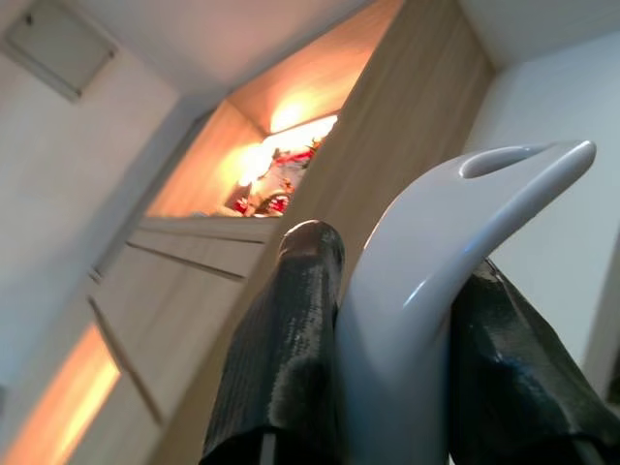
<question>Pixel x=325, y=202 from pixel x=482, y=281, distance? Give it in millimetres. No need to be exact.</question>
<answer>827 mm</answer>
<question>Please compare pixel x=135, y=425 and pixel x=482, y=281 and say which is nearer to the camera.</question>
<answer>pixel x=482, y=281</answer>
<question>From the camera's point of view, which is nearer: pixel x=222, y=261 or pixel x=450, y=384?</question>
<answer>pixel x=450, y=384</answer>
